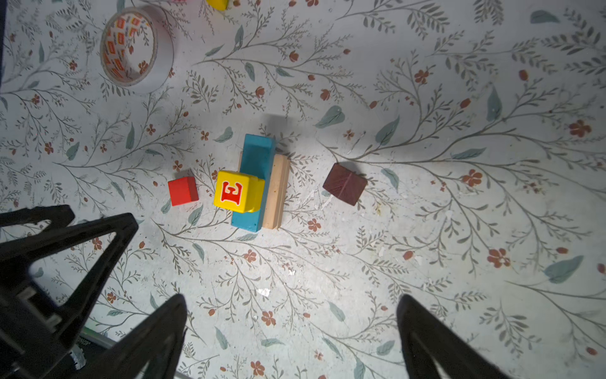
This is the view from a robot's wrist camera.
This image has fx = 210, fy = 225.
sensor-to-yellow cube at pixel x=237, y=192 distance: 0.17 meters
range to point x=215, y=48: 0.26 meters
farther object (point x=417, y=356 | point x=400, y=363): point x=400, y=363
